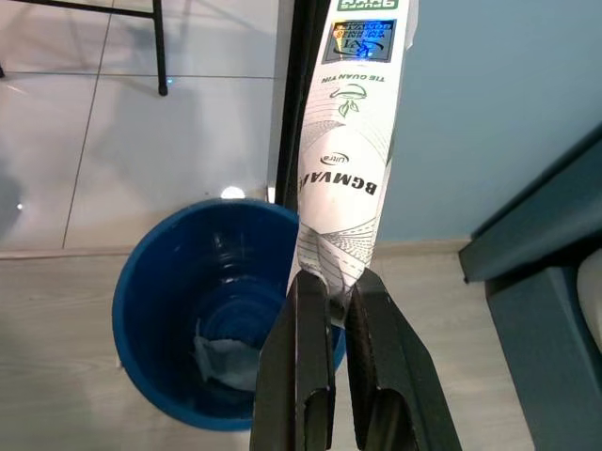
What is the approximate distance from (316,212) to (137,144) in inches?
37.36

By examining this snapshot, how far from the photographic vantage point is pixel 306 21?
36.8 cm

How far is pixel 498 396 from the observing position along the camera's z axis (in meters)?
0.78

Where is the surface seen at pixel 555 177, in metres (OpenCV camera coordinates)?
(0.411, -0.074, 0.611)

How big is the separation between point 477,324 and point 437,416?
0.88 meters

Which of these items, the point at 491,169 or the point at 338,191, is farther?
the point at 491,169

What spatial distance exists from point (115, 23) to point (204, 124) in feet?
1.52

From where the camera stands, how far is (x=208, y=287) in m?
0.73

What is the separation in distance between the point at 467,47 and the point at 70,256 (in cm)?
82.2

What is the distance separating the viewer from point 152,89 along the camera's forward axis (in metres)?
1.01

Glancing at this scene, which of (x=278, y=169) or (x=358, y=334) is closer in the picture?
(x=358, y=334)

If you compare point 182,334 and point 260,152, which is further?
point 260,152

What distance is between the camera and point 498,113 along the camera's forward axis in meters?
0.48

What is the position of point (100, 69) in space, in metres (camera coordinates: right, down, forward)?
(-0.546, -0.416, 1.020)

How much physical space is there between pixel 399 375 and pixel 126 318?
0.47m

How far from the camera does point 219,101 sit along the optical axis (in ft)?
3.36

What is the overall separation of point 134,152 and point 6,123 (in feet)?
1.02

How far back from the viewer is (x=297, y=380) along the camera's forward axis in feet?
0.21

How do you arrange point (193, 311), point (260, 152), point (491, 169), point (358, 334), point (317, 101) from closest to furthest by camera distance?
point (358, 334), point (317, 101), point (491, 169), point (193, 311), point (260, 152)

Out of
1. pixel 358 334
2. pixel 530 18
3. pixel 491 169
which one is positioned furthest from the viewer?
pixel 491 169

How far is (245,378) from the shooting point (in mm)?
701

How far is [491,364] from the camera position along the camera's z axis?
808 millimetres

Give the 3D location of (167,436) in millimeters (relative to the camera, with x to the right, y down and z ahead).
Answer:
(-239, 382, 673)
